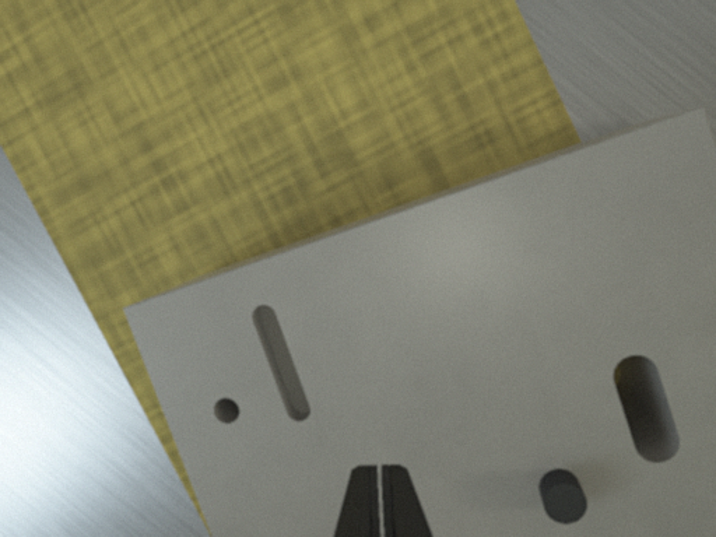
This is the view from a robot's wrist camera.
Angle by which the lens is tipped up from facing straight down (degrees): 11
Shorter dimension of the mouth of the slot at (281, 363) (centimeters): 1
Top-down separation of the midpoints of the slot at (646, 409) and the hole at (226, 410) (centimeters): 14
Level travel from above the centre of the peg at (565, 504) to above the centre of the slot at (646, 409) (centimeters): 4
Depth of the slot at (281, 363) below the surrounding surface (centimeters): 1
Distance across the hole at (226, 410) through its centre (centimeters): 1
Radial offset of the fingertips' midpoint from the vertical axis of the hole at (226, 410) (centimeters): 7
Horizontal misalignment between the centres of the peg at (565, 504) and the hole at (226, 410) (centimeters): 12
